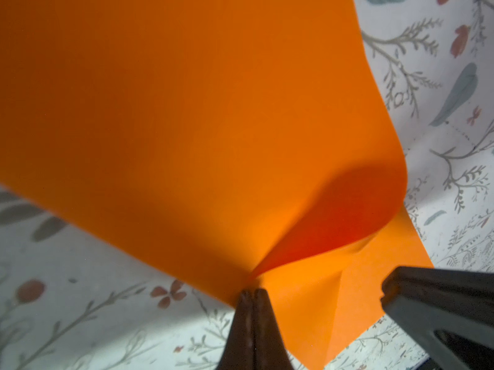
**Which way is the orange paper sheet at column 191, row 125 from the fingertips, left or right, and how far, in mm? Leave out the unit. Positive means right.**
-17

